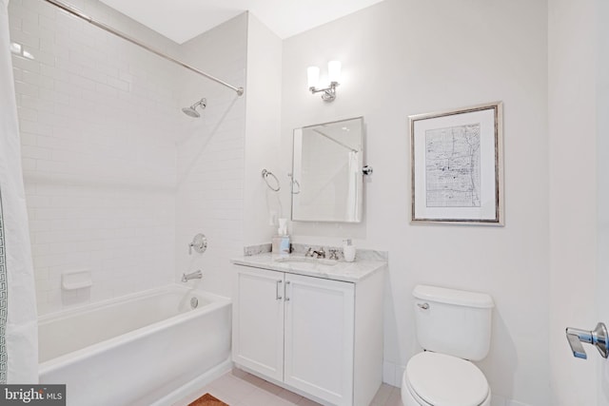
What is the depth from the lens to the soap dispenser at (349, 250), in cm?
198.0
